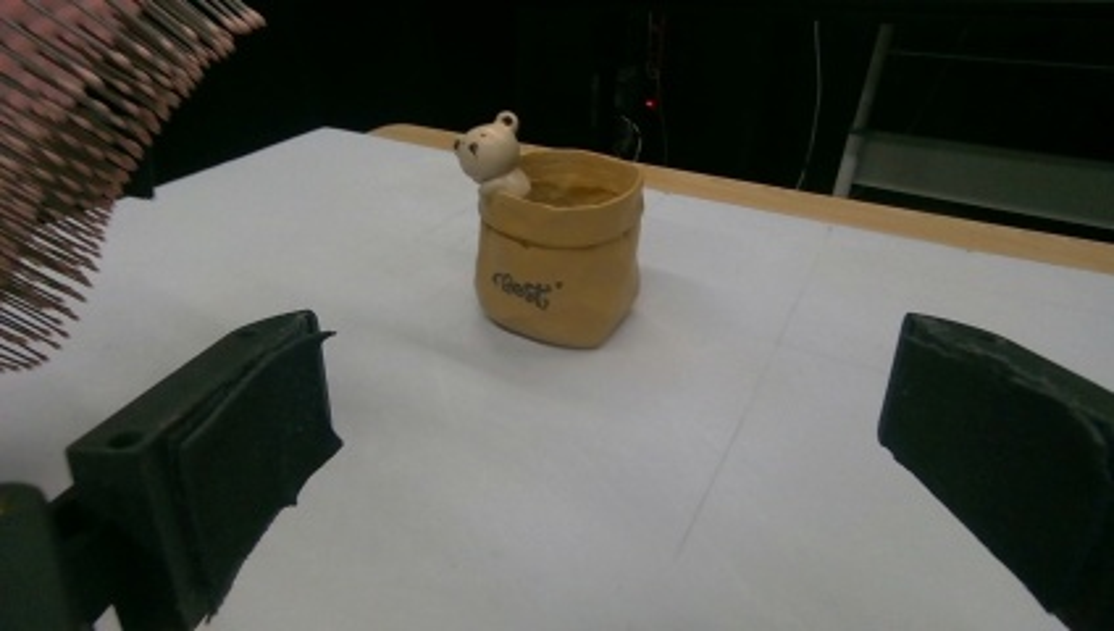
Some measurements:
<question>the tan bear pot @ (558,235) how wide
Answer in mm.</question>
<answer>75</answer>
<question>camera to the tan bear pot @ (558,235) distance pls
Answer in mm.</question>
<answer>245</answer>
